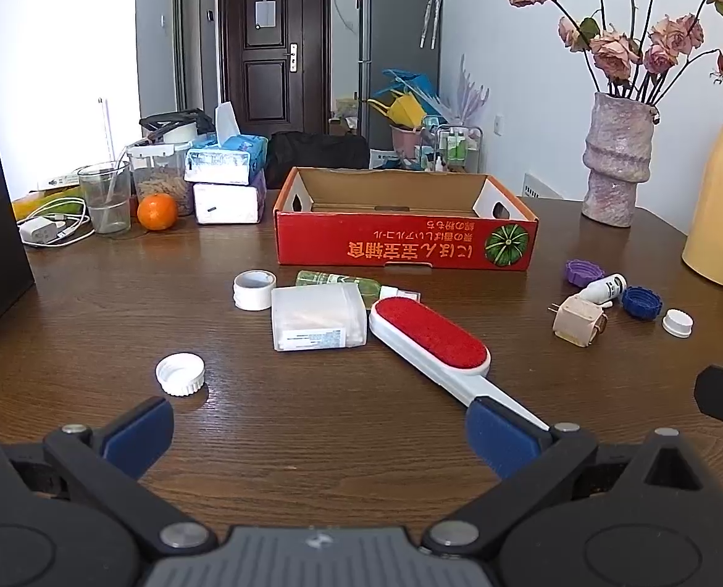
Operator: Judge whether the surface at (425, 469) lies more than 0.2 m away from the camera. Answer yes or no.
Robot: Yes
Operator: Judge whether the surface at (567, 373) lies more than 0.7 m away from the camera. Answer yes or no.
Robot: No
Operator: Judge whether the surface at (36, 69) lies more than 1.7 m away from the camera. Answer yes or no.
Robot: Yes
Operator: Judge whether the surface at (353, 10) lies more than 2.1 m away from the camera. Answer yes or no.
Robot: Yes
